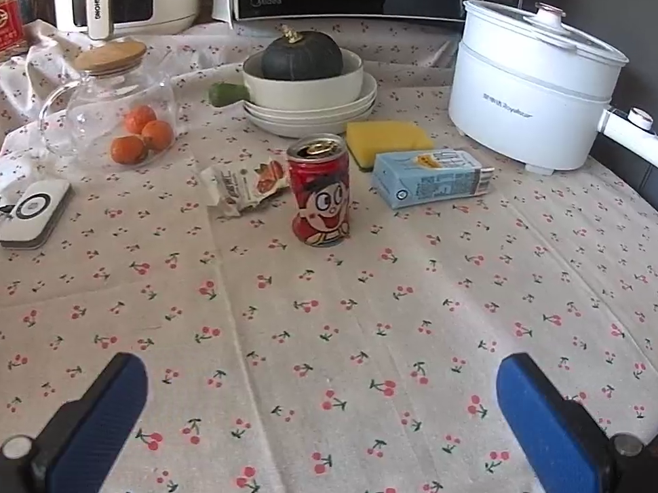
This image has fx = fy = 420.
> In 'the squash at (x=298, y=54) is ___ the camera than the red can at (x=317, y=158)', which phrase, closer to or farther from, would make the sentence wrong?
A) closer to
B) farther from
A
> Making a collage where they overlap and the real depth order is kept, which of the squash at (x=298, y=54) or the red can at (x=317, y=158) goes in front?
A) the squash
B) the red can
B
